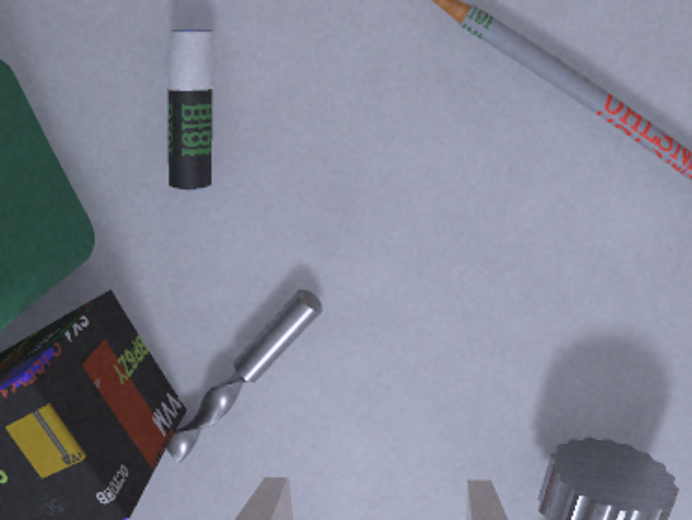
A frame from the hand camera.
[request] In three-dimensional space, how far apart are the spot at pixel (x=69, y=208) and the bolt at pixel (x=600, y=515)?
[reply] about 0.205 meters
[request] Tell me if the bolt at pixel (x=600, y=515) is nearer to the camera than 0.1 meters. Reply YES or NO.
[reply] NO
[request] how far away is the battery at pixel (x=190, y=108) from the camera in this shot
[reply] about 0.227 meters
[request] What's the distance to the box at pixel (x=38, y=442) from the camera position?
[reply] about 0.203 meters
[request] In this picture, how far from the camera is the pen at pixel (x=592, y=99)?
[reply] about 0.221 meters
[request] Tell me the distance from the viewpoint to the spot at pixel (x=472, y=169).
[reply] about 0.239 meters
